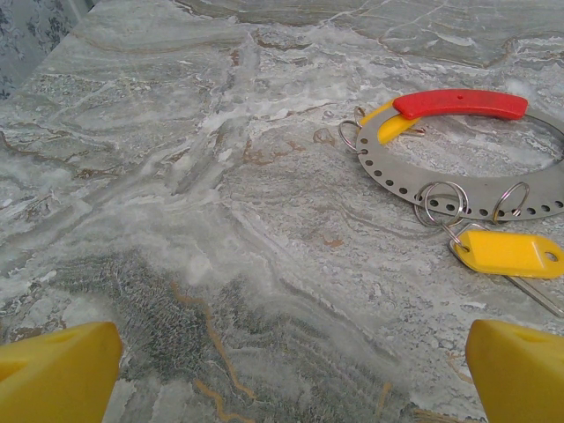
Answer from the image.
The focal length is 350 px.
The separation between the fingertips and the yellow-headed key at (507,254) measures 0.12 m.
